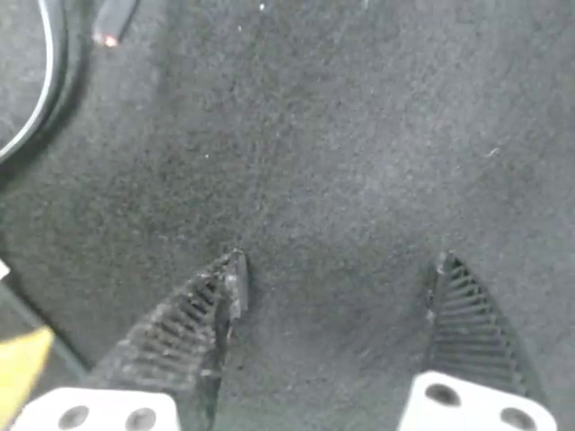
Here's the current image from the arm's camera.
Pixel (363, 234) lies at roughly 12.3 cm from the camera.
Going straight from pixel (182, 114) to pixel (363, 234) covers 6.2 cm.
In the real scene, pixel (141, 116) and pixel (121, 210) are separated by 2.8 cm, point to point.
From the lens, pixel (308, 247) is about 12.3 cm away.
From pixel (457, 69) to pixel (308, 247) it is 6.4 cm.
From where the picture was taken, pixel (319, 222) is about 12.1 cm away.
